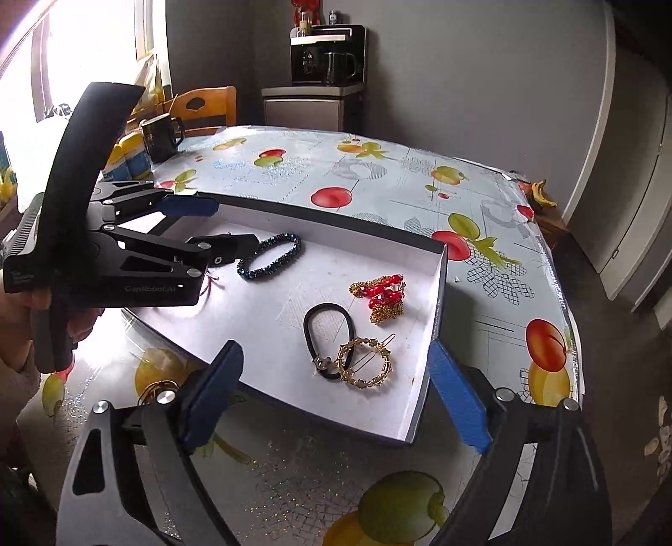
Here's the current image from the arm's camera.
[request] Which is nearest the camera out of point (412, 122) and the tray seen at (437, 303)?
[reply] The tray seen at (437, 303).
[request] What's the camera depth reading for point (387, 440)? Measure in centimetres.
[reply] 10.8 cm.
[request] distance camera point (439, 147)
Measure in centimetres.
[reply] 114.8 cm.
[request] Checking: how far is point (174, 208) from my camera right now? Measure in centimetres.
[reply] 17.9 cm.
